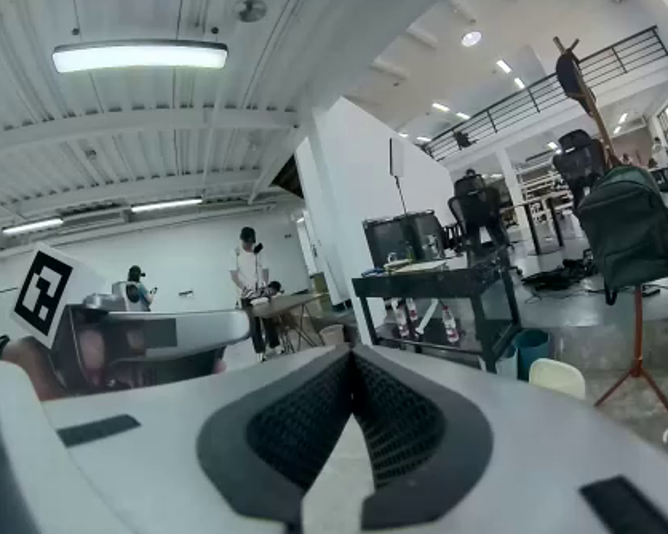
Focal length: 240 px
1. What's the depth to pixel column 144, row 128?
roughly 185 centimetres
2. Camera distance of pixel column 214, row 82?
roughly 179 centimetres
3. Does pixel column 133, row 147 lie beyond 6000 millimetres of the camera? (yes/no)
no
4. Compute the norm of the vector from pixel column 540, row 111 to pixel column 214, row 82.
roughly 680 centimetres
